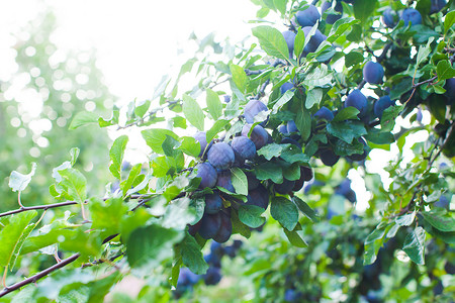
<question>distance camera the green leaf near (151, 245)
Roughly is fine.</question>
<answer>467mm or so.</answer>
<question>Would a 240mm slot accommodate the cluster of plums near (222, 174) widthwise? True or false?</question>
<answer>true</answer>
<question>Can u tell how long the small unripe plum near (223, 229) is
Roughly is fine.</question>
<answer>About 39mm.</answer>
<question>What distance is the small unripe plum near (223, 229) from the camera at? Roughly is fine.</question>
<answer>About 650mm from the camera.</answer>
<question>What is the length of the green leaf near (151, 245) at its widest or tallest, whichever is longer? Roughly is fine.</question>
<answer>Around 60mm, longest side.</answer>
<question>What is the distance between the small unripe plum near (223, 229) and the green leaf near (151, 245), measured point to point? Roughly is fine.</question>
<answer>197mm</answer>
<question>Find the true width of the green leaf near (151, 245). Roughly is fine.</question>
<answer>It measures about 40mm.</answer>
